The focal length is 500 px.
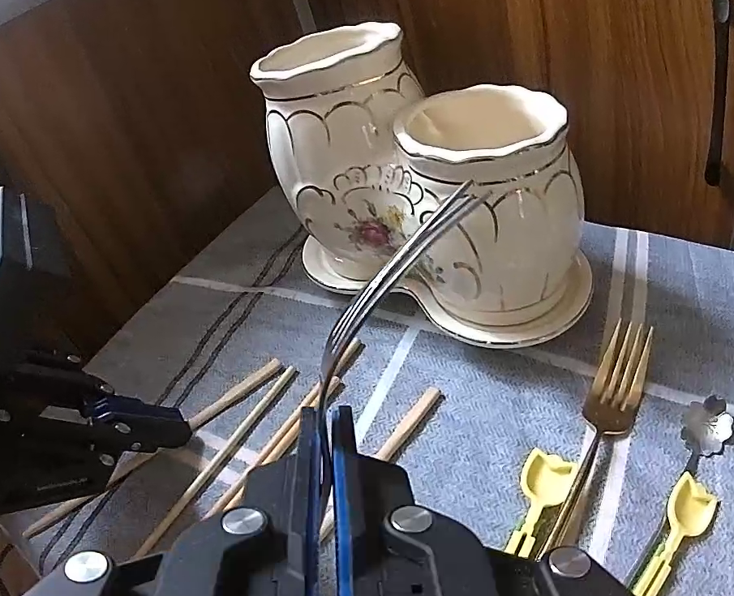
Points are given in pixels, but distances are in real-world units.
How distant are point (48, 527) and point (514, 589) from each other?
0.902ft

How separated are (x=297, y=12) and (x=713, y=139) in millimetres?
447

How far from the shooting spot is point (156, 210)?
464mm

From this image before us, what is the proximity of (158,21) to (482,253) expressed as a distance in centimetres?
39.2

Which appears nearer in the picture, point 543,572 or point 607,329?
point 543,572

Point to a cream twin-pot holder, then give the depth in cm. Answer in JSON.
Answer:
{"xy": [409, 202], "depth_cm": 22.1}

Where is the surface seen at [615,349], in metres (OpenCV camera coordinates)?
(0.131, 0.026, 0.238)

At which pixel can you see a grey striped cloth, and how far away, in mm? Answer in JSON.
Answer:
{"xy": [701, 307], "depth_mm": 243}

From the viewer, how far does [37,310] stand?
0.14 meters

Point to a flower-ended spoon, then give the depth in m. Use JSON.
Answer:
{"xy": [706, 430], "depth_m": 0.190}

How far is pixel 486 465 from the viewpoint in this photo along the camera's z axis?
214mm

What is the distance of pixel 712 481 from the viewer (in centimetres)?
17.4

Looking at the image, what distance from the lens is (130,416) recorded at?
0.743 feet

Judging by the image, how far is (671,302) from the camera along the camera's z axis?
0.823 feet

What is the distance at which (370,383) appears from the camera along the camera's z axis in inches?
10.43

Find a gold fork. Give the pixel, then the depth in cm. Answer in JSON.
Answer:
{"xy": [611, 396], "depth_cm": 22.1}

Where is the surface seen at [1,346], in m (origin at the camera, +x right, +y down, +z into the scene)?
(-0.121, 0.016, 0.133)

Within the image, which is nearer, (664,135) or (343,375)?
(343,375)

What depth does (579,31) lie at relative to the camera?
12.88 inches

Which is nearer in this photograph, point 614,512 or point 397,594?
point 397,594

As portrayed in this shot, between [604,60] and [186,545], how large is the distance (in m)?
0.41
